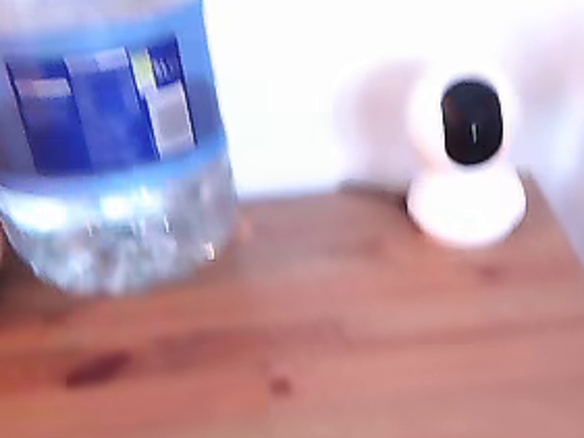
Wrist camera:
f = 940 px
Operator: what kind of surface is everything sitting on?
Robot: a brown wooden tabletop
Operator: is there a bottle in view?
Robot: yes, on the left
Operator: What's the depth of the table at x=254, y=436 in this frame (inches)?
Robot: 20.0 inches
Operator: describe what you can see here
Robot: a large clear plastic bottle with a blue label stands on the left of a brown wooden surface with dark knots in it. on the right there's a small white rounded device with a black oval front, which looks like a home security camera. the background is a bright white wall and the picture is quite blurry.
